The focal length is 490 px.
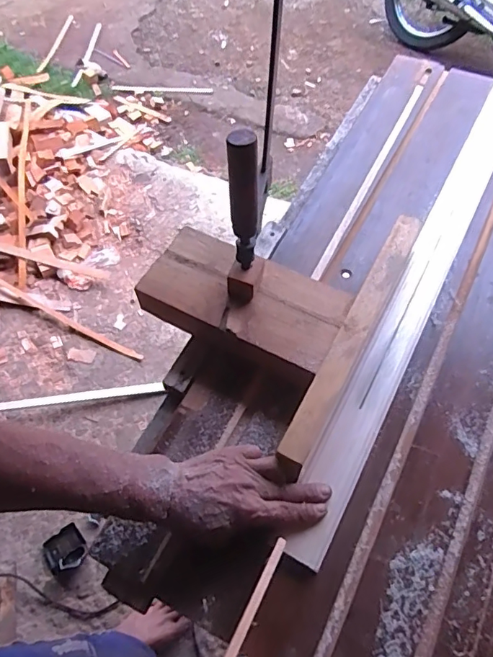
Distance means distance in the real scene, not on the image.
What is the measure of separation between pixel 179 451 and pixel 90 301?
1.196 metres

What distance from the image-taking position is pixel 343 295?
0.614 metres

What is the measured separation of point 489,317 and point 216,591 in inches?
18.48

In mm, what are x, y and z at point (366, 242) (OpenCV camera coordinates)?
(169, -122, 710)

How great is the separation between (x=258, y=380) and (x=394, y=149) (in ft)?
1.561

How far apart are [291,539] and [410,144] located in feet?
2.132

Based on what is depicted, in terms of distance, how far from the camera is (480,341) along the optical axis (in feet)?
2.058

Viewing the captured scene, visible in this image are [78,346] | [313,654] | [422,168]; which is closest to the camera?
[313,654]

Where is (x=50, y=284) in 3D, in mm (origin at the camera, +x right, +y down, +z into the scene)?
(-678, -149, 1654)

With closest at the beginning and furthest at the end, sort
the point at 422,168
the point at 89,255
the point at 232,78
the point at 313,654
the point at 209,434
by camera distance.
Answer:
the point at 313,654, the point at 209,434, the point at 422,168, the point at 89,255, the point at 232,78

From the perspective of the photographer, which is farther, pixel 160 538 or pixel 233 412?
pixel 233 412

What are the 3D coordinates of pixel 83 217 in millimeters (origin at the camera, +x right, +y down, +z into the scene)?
(-601, -405, 1779)

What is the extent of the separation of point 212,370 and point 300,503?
7.44 inches

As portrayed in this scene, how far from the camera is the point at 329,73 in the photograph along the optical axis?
101.76 inches

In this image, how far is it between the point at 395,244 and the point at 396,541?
35.1 cm

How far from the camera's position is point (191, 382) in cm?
59.0

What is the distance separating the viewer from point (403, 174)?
78.6cm

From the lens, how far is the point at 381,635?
0.460 m

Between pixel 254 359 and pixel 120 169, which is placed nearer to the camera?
pixel 254 359

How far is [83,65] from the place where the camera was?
243.9 centimetres

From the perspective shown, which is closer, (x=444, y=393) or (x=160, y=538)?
(x=160, y=538)

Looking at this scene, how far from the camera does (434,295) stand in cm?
65.9

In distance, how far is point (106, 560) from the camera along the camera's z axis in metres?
0.489
